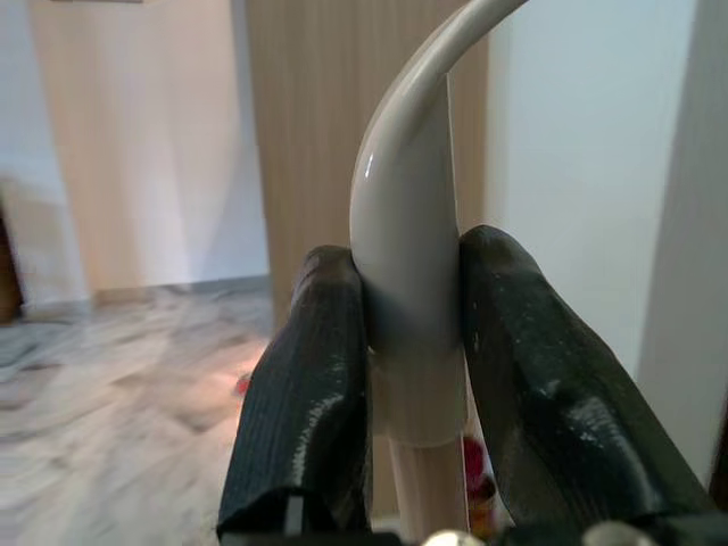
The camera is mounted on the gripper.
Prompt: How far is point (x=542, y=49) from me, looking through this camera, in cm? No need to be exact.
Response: 71 cm.

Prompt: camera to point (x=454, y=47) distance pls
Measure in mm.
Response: 66 mm.

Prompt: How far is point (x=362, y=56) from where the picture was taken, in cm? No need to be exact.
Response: 81 cm.

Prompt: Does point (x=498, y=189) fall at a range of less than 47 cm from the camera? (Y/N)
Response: N.

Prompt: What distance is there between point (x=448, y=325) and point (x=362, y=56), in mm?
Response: 816 mm.

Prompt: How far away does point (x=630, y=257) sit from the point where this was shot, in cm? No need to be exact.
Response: 55 cm.

